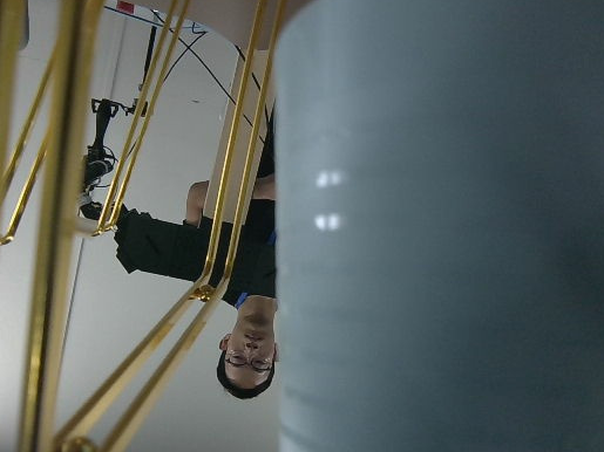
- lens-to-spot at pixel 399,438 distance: 16.2 centimetres
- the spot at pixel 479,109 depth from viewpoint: 15.0 centimetres
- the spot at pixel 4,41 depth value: 8.8 centimetres
